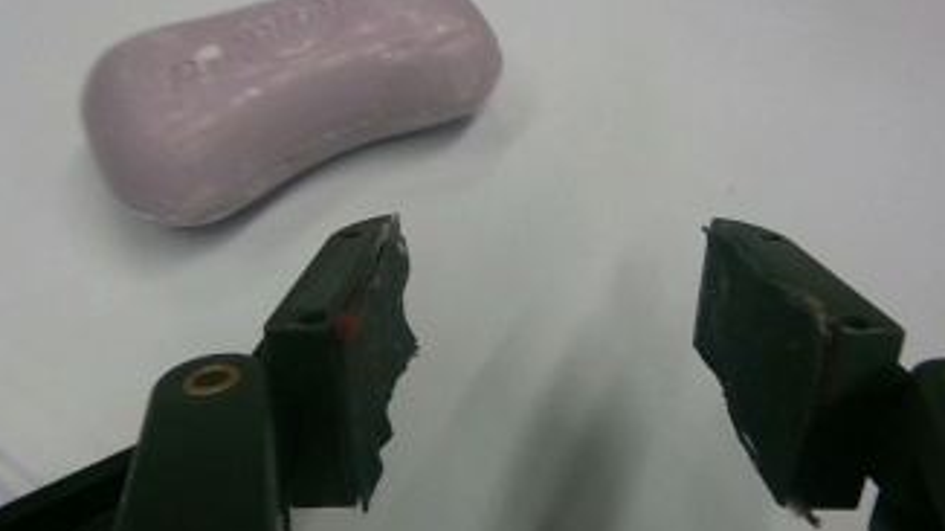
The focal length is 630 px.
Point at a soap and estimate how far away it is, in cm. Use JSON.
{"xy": [294, 85], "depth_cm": 13.3}
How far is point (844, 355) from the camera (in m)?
0.07
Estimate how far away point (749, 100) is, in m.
0.18
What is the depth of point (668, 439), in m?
0.13
